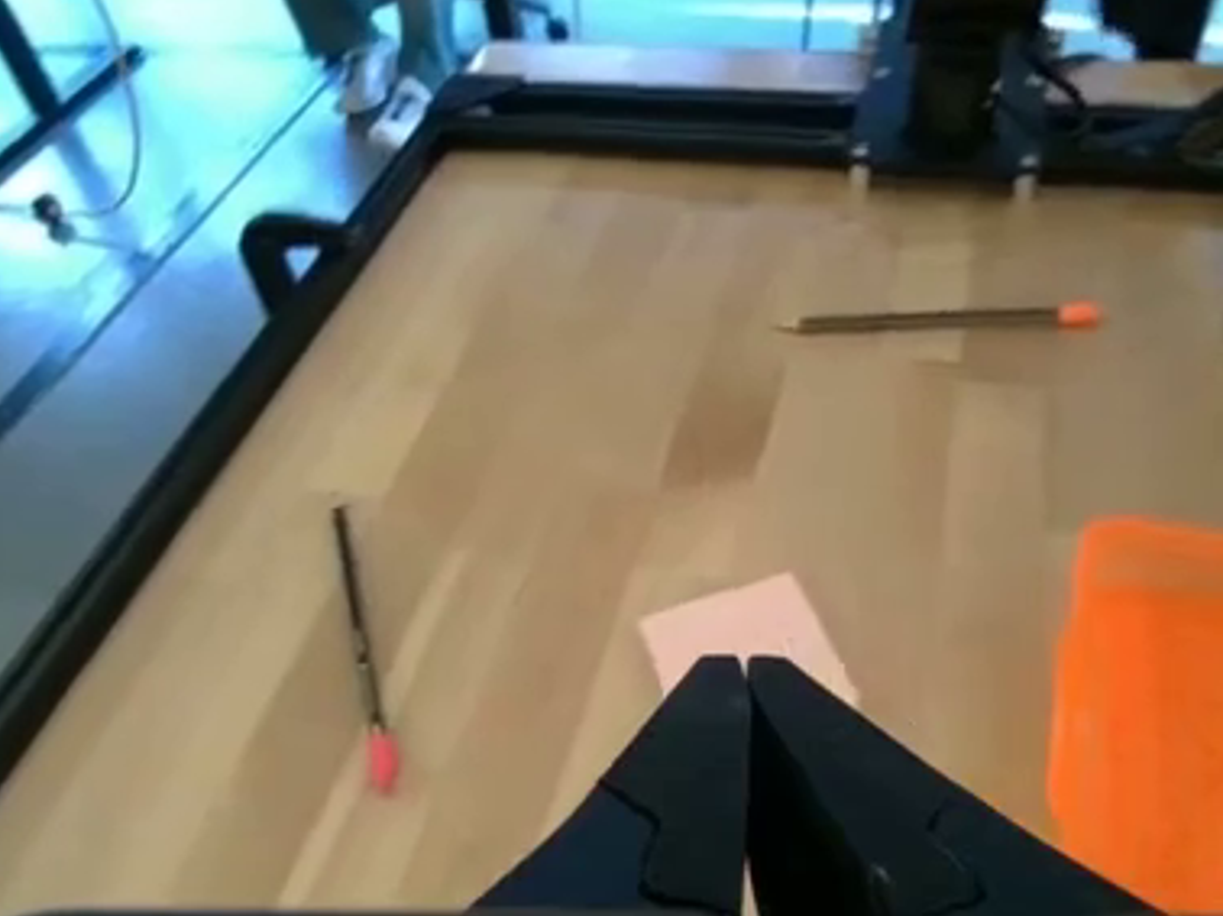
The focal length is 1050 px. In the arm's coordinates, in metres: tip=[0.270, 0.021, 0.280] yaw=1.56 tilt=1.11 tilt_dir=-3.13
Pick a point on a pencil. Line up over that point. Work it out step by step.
Pencil: pixel (383, 752)
Spot straight below the gripper: below the image
Gap right in the image ≈ -0.139 m
Gap up in the image ≈ 0.179 m
Image right, in the arm's axes = (cos(yaw), sin(yaw)) = (cos(1.56), sin(1.56)) = (0.011, 1.000)
Image up, in the arm's axes = (-sin(yaw), cos(yaw)) = (-1.000, 0.011)
Move = gap right × image right + gap up × image up = -0.139 × (0.011, 1.000) + 0.179 × (-1.000, 0.011) = (-0.181, -0.137) m
Goal = tip + move = (0.270, 0.021) + (-0.181, -0.137) = (0.089, -0.116) m
Length of the move = √((-0.181)² + (-0.137)²) = 0.227 m
Lined up before the move (within 0.02 m)? 0.227 ≥ 0.02, so no
